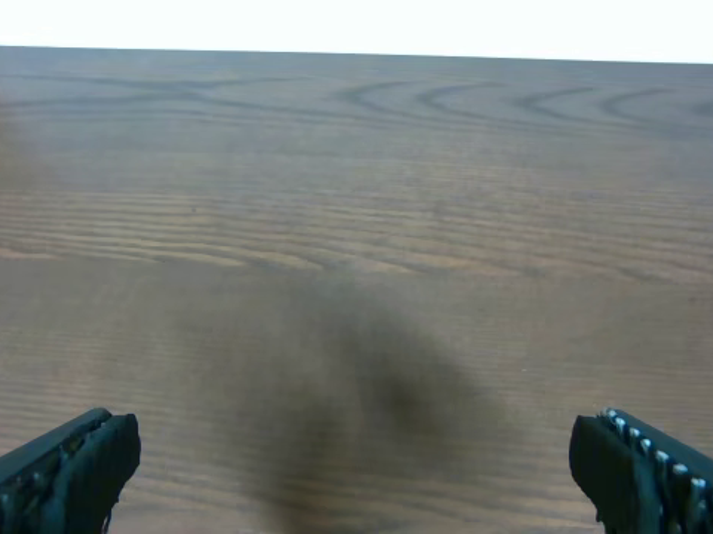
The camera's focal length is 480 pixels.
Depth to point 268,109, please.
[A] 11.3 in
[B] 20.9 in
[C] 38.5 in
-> B
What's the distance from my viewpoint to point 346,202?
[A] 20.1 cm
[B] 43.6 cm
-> B
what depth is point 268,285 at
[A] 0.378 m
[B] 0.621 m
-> A
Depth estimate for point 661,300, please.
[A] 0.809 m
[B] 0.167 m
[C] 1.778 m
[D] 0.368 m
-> D
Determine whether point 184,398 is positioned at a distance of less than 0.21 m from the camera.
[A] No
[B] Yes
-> A
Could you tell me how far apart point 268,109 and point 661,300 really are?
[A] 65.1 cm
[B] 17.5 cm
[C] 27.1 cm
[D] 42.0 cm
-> D
